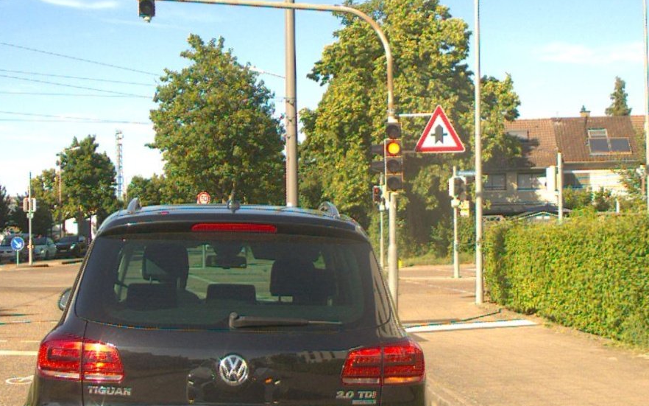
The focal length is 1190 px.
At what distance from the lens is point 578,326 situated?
17.9 meters

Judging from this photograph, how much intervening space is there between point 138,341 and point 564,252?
1451 cm

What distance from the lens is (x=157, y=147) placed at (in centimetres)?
6997

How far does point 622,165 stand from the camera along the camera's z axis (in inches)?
2547

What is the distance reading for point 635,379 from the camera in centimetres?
1186

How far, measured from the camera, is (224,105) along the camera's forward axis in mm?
66164

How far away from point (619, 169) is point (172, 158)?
2461 cm

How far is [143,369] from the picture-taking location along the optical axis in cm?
460

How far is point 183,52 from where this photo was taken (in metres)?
69.8

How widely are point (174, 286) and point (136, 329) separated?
0.26 meters

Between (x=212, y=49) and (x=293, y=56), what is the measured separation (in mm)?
18439

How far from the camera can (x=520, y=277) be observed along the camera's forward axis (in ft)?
69.0

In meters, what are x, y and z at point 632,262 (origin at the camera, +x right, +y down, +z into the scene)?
(3.86, 0.72, 15.20)

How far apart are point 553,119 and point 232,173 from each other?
22572 millimetres

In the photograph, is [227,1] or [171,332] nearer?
[171,332]

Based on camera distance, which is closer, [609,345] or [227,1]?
[609,345]

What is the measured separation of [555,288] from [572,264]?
1.17 m

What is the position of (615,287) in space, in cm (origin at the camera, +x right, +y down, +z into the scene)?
(383, 106, 1588)

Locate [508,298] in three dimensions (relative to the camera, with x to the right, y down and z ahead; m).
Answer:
(3.39, 1.67, 22.12)

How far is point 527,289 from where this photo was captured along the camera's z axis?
68.2 feet

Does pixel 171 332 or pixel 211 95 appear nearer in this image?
pixel 171 332

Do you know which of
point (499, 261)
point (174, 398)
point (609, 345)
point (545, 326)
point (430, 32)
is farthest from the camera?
point (430, 32)

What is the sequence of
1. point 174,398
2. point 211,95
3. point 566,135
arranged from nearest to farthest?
point 174,398, point 211,95, point 566,135
